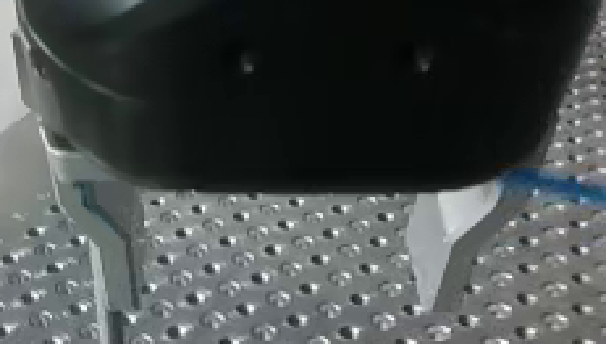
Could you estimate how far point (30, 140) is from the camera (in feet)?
1.31

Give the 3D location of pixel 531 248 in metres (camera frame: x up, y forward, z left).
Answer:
(-0.032, 0.345, -0.095)

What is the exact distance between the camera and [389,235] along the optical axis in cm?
34.7

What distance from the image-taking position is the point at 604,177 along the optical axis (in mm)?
400

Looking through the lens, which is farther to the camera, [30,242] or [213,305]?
[30,242]

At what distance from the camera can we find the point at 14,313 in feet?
0.94

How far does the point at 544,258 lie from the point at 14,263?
218mm

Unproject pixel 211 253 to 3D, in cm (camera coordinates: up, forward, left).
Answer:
(-3.4, 32.8, 3.8)

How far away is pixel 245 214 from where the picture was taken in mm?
355

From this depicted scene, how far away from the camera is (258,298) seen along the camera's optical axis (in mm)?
304

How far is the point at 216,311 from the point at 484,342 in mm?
98

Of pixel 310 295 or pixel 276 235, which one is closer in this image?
pixel 310 295

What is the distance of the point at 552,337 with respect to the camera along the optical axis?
29.8cm

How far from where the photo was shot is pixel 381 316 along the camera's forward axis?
11.89 inches

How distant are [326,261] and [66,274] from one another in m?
0.11

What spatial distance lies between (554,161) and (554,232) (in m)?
0.06

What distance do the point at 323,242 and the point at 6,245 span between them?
0.438 ft

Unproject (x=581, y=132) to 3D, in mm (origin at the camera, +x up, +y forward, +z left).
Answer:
(20, 440, -144)

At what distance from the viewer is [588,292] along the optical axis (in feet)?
1.05
